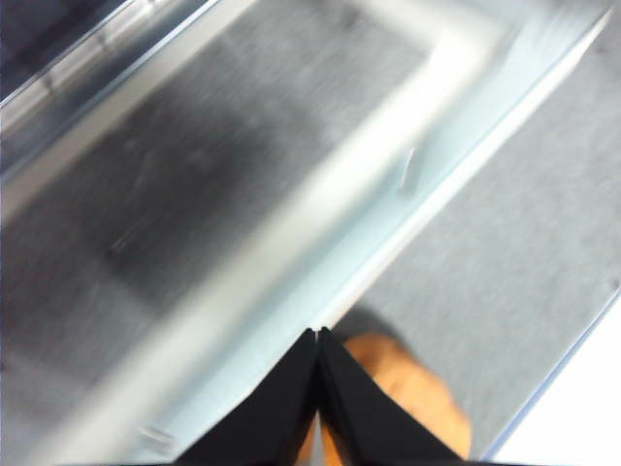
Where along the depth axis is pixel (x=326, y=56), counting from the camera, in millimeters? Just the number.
274

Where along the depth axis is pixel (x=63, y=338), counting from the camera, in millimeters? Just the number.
241

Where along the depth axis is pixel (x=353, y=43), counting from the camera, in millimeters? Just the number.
278

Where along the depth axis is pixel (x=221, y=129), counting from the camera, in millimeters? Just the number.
260

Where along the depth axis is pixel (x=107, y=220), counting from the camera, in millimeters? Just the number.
247

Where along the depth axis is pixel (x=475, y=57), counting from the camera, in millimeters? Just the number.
295

